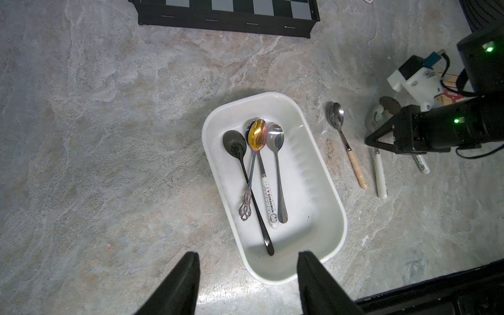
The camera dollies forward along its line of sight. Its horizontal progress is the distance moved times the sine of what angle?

18 deg

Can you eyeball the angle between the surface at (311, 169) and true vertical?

6 deg

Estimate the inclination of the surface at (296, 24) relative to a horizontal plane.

83 deg

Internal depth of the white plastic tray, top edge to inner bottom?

0.064 m

